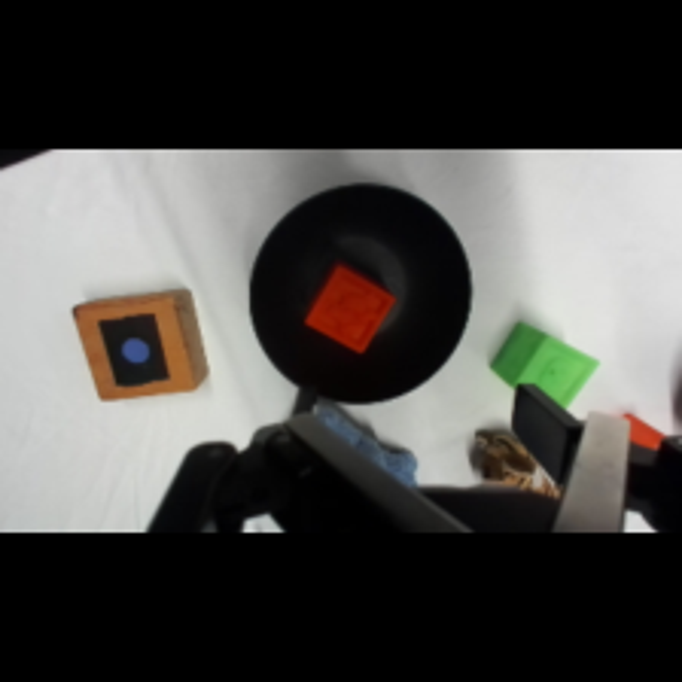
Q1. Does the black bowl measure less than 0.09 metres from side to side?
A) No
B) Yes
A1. A

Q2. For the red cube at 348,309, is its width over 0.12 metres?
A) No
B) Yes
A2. A

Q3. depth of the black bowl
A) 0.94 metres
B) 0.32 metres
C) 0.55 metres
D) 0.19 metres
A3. B

